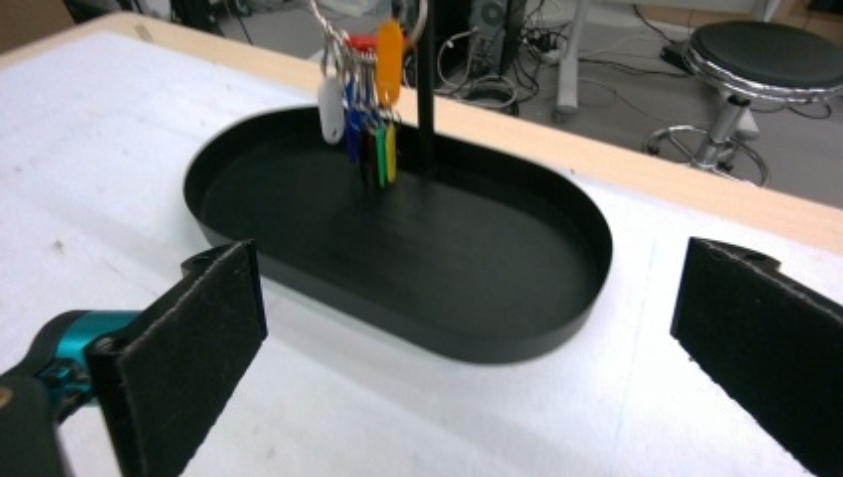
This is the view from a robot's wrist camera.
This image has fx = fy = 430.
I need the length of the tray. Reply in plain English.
Physically, the tray is about 294 mm in length.
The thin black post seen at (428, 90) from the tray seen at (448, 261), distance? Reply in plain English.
A string stretched from the thin black post to the tray would measure 115 mm.
